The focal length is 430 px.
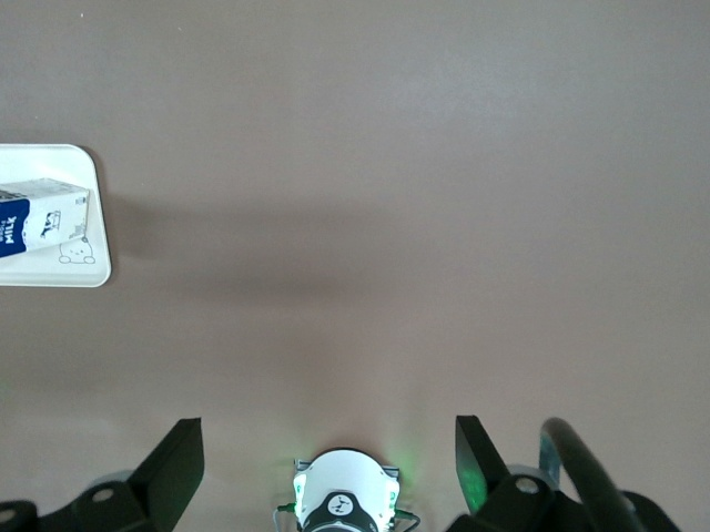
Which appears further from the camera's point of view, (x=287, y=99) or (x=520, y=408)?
(x=520, y=408)

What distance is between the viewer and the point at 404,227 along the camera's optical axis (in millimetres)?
636

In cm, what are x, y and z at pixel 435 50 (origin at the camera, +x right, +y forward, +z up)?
(10.3, 56.6, 28.8)

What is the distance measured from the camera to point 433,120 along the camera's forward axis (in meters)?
0.591

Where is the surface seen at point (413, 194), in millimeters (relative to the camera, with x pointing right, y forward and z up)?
(80, 621, 106)

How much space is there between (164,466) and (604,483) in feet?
0.373

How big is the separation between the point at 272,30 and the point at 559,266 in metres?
0.527

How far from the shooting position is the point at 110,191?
0.648m

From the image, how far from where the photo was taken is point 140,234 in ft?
2.180

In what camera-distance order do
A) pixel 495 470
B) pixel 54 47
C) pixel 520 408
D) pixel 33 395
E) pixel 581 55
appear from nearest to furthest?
pixel 495 470
pixel 581 55
pixel 54 47
pixel 520 408
pixel 33 395

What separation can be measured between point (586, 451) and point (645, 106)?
0.620 metres

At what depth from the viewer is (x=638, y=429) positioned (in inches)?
27.83

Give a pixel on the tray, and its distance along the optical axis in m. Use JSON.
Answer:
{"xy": [91, 270], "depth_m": 0.683}

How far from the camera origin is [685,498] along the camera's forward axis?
0.739 meters

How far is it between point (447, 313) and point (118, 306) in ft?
1.760

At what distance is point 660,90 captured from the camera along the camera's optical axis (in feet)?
1.842

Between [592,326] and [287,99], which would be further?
[592,326]

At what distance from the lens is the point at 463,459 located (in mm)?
141
